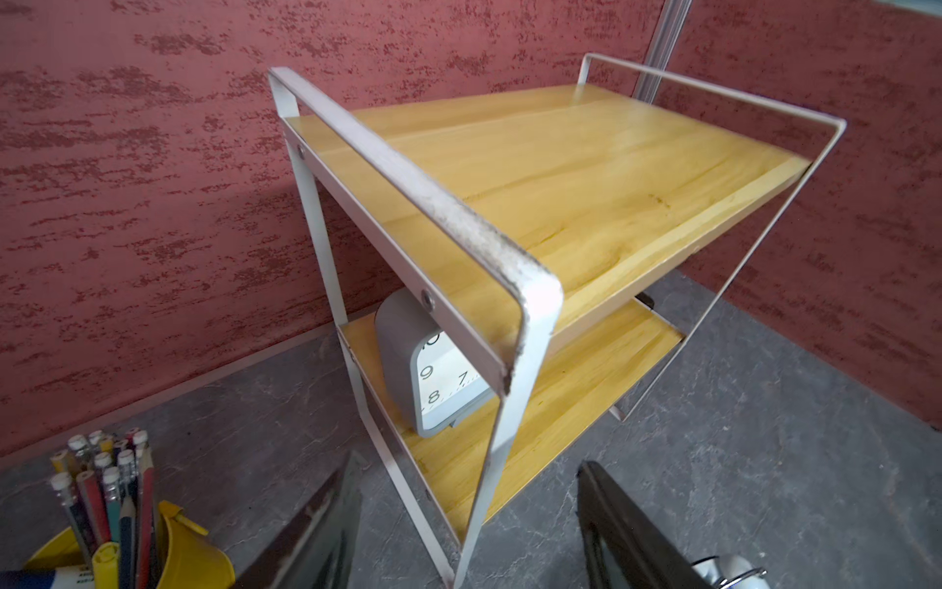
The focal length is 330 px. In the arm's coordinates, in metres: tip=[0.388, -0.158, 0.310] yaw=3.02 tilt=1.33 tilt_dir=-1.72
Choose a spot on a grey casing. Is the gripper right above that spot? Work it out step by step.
Grey casing: at (407, 326)
Where the gripper would land: below the image
Offset right in the image ~ -0.031 m
Offset up in the image ~ 0.095 m
Image right, in the arm's axes = (cos(yaw), sin(yaw)) = (cos(3.02), sin(3.02)) = (-0.993, 0.121)
Image up, in the arm's axes = (-sin(yaw), cos(yaw)) = (-0.121, -0.993)
Move = offset right * image right + offset up * image up = -0.031 * (-0.993, 0.121) + 0.095 * (-0.121, -0.993) = (0.019, -0.098) m
Goal = tip + move = (0.388, -0.158) + (0.019, -0.098) = (0.407, -0.256) m
Length of the move = sqrt(0.019**2 + (-0.098)**2) = 0.100 m
Lined up (within 0.02 m)? 0.100 >= 0.02, so no
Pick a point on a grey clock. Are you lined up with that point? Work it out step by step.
Grey clock: at (436, 387)
Where the gripper would land: below the image
Offset right in the image ~ -0.013 m
Offset up in the image ~ 0.096 m
Image right, in the arm's axes = (cos(yaw), sin(yaw)) = (cos(3.02), sin(3.02)) = (-0.993, 0.121)
Image up, in the arm's axes = (-sin(yaw), cos(yaw)) = (-0.121, -0.993)
Move = offset right * image right + offset up * image up = -0.013 * (-0.993, 0.121) + 0.096 * (-0.121, -0.993) = (0.001, -0.097) m
Goal = tip + move = (0.388, -0.158) + (0.001, -0.097) = (0.389, -0.255) m
Length of the move = sqrt(0.001**2 + (-0.097)**2) = 0.097 m
Lined up (within 0.02 m)? 0.097 >= 0.02, so no
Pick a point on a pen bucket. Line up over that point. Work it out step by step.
Pen bucket: at (197, 565)
Where the gripper would land: below the image
Offset right in the image ~ -0.187 m
Offset up in the image ~ 0.024 m
Image right, in the arm's axes = (cos(yaw), sin(yaw)) = (cos(3.02), sin(3.02)) = (-0.993, 0.121)
Image up, in the arm's axes = (-sin(yaw), cos(yaw)) = (-0.121, -0.993)
Move = offset right * image right + offset up * image up = -0.187 * (-0.993, 0.121) + 0.024 * (-0.121, -0.993) = (0.183, -0.046) m
Goal = tip + move = (0.388, -0.158) + (0.183, -0.046) = (0.571, -0.204) m
Length of the move = sqrt(0.183**2 + (-0.046)**2) = 0.189 m
Lined up before the move (within 0.02 m)? 0.189 >= 0.02, so no
